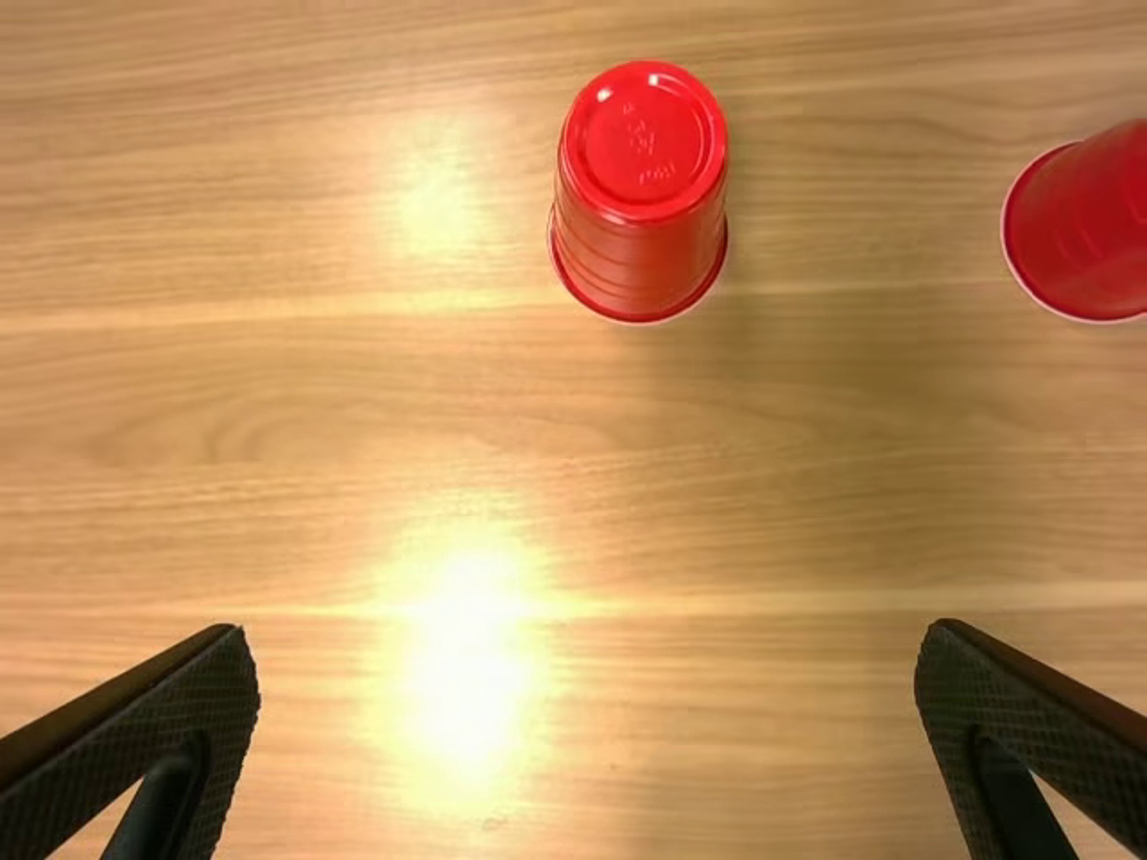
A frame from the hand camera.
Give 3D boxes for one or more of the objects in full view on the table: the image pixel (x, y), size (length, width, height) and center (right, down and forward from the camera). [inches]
- red plastic cup: [638, 228]; [3.0, 2.9, 4.4]; [1.0, -3.6, 12.3] in

